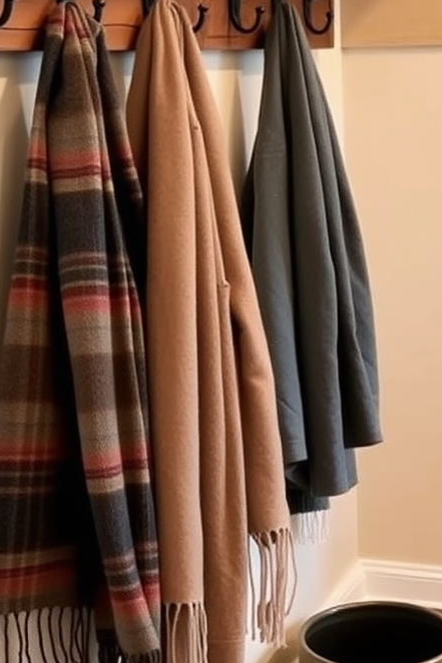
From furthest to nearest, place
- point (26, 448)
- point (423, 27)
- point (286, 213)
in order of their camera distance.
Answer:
point (423, 27) → point (286, 213) → point (26, 448)

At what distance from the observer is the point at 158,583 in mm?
1872

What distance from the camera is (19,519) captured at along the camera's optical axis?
179cm

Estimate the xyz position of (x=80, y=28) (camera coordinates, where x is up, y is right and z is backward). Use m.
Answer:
(0.39, -0.18, -1.80)

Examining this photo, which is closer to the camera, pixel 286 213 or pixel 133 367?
pixel 133 367

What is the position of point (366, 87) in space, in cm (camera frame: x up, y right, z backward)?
(57, 34, -320)

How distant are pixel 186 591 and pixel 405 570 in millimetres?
1591

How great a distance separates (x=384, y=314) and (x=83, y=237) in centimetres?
164

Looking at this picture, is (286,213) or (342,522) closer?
(286,213)

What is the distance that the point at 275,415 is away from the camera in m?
2.14

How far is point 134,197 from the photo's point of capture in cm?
188

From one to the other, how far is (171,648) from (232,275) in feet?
1.79

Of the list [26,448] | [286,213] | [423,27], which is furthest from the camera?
[423,27]

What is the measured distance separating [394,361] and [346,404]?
29.3 inches

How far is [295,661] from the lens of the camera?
9.33 ft

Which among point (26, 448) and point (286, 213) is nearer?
point (26, 448)

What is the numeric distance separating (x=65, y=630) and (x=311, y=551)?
1113mm

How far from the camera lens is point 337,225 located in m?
2.49

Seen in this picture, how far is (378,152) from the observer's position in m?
3.22

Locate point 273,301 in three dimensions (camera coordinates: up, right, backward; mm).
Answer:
(52, 91, -2396)

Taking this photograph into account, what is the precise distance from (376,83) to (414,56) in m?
0.11

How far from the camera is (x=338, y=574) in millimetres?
3273

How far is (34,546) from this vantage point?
1.81 m
